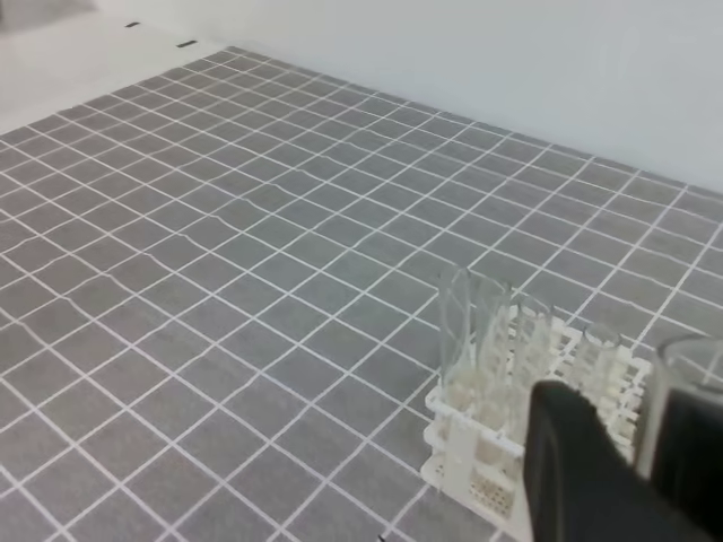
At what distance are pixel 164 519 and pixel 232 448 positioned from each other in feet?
0.194

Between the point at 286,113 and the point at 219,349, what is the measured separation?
0.414 metres

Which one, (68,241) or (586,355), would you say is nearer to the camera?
(586,355)

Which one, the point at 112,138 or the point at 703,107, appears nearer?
the point at 703,107

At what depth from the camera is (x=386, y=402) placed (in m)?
0.462

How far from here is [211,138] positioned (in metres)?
0.779

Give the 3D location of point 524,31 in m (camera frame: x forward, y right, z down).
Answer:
(0.715, 0.182, -0.268)

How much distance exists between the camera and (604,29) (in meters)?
0.663

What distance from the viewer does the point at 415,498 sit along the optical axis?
0.402 meters

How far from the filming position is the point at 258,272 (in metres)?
0.578

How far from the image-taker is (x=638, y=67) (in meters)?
0.661

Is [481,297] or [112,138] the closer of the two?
[481,297]

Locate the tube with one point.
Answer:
(684, 395)

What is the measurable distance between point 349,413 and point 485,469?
0.116m

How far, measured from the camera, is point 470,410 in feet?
1.217

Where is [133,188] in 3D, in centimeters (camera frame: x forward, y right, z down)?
(69.3, -21.6, -10.3)

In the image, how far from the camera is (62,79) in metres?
0.945

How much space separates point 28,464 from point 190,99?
56.1 centimetres
